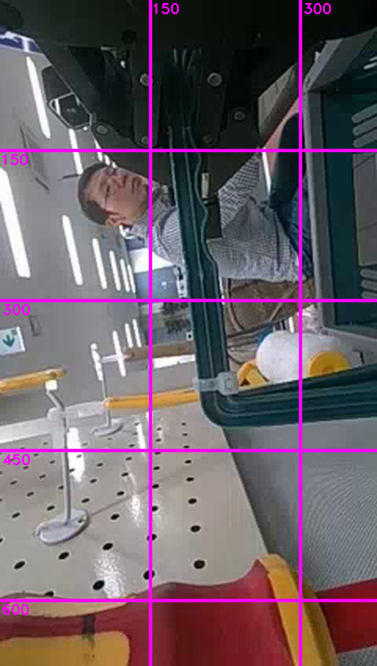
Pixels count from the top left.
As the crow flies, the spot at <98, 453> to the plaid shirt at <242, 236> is 0.978m.
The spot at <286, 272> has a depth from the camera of 1.214m.
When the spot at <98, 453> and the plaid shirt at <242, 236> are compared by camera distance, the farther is the plaid shirt at <242, 236>.
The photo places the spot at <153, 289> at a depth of 4.915m.
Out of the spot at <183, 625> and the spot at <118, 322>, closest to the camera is the spot at <183, 625>.
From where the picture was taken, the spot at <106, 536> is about 0.229m away.
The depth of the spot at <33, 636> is 0.062m.
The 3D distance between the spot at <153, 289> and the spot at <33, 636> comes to 4.922m.
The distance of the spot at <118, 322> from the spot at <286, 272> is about 3.101m.
